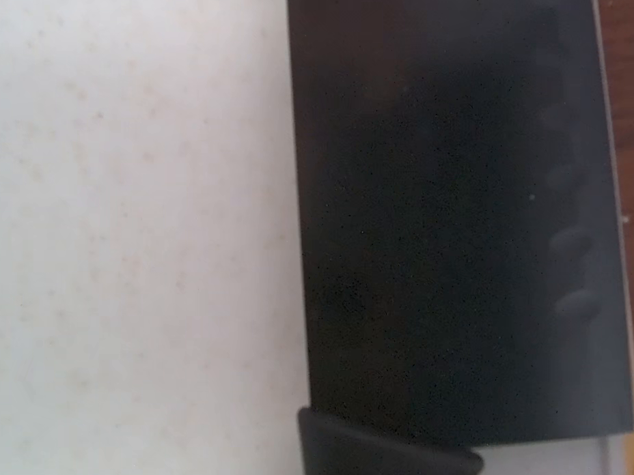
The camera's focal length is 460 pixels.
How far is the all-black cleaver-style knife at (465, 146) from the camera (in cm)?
9.8
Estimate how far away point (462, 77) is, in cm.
9.7
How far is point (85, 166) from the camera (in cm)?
10.8
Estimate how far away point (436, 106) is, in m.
0.097
